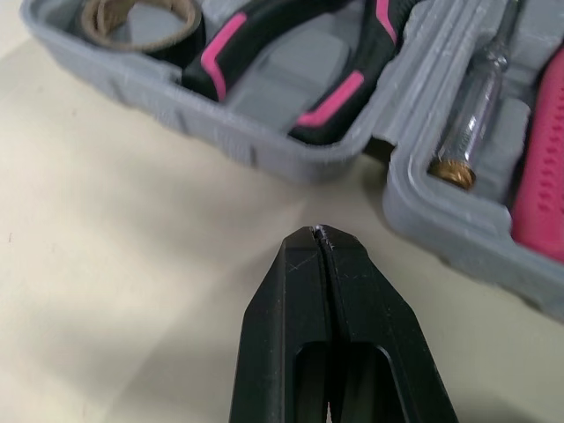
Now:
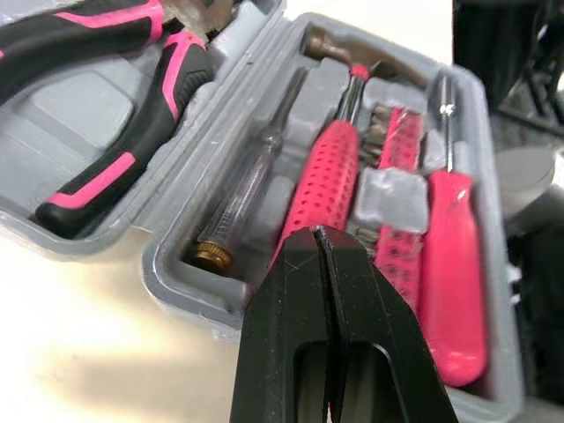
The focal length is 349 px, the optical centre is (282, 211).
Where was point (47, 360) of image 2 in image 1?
hidden
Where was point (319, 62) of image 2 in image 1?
out of view
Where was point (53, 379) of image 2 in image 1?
hidden
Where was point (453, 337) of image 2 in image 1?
out of view
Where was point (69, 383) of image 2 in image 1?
hidden
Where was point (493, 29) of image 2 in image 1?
out of view
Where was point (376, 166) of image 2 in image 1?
out of view
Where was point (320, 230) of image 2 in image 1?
on the gripper
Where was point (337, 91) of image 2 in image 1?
out of view
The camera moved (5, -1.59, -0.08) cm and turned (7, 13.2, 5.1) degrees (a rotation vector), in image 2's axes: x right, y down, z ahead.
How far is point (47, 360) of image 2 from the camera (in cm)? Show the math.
Same point in image 1: hidden, so can't triangulate
Estimated depth ≈ 9.8 cm
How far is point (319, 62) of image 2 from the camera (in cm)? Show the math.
Same point in image 1: out of view, so can't triangulate
Estimated depth ≈ 19.2 cm
